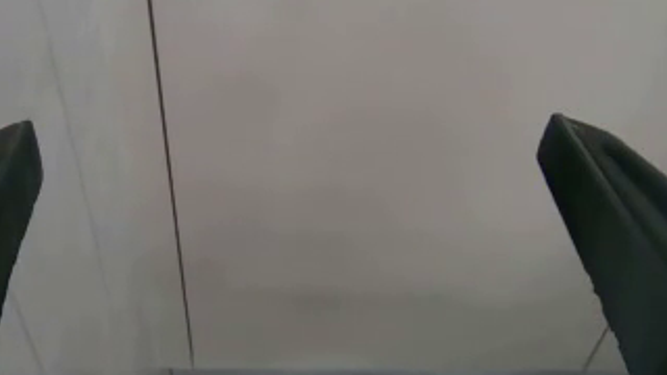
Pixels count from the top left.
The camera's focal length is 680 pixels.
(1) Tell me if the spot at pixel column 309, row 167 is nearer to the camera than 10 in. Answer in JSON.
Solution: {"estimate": false}
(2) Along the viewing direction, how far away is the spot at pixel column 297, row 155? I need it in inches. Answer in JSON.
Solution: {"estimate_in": 21.1}
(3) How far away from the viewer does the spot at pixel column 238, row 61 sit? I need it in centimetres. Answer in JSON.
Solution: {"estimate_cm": 47.4}
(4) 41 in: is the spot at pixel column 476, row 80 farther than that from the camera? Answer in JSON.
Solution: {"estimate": false}
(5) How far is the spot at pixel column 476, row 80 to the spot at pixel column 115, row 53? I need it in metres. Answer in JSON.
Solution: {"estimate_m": 0.256}
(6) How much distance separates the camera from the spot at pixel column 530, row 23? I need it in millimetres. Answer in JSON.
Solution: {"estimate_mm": 472}
